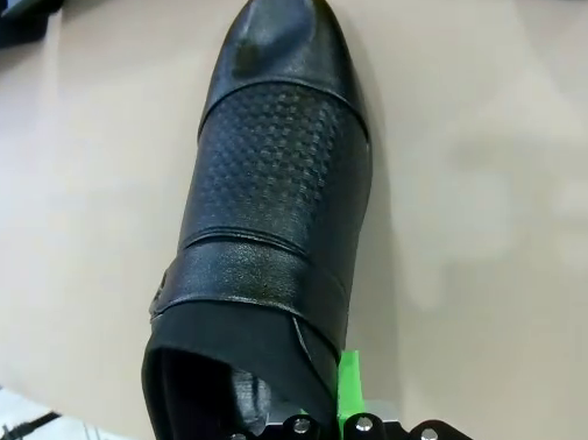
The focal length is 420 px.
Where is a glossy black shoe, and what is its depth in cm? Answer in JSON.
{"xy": [250, 305], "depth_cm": 11.5}
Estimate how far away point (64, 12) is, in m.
0.271
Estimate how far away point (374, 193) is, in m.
0.212
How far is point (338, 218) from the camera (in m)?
0.142
